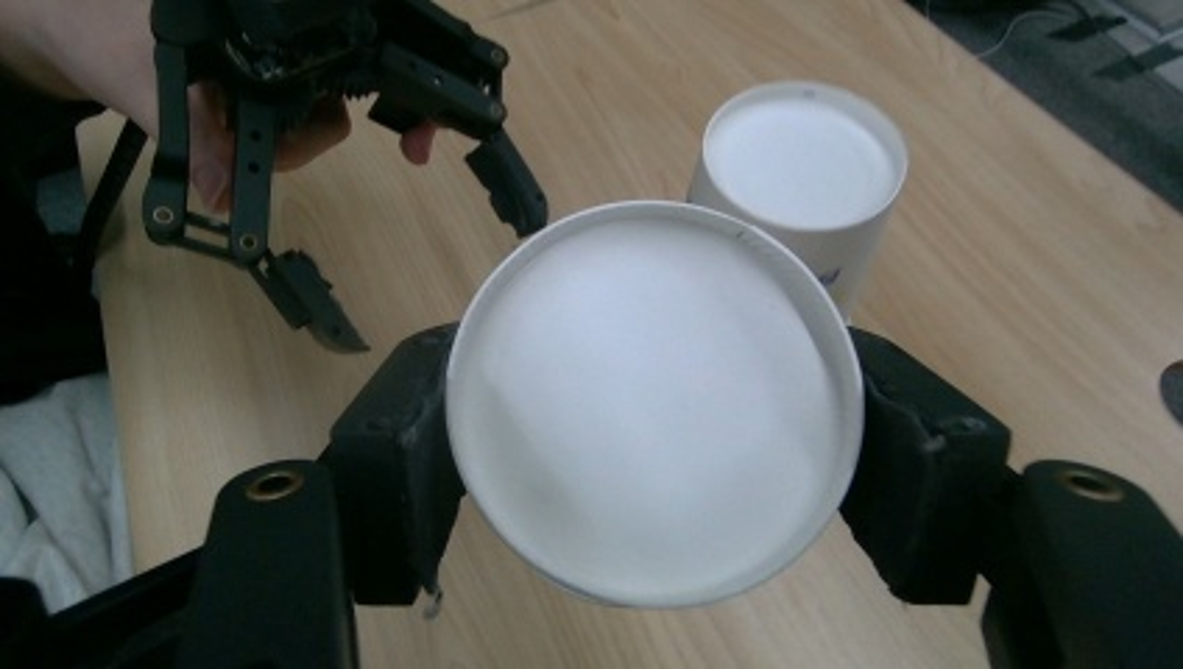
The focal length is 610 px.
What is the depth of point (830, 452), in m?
0.079
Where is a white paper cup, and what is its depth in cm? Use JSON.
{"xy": [654, 383], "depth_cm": 8.2}
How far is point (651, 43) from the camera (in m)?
0.457
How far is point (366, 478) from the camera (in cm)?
6.9
